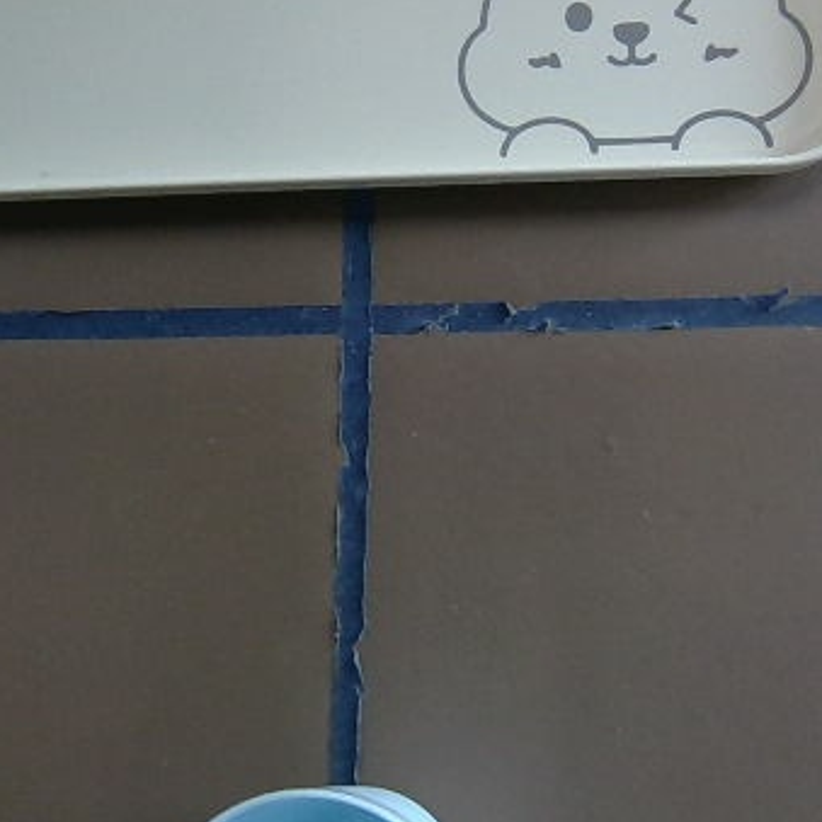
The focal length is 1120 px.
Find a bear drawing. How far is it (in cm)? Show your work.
Position in the image: (636, 27)
Edge pixels: (480, 19), (786, 6)
Span in pixels = sqrt((786 - 480)**2 + (19 - 6)**2) = 306 px
Physical span ~ 9.9 cm
Depth = focal length * physical span / span in pixels = 1120 * 9.9 / 306 = 36.2 cm
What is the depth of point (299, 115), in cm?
37.2
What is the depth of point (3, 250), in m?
0.38
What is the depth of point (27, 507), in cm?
35.8
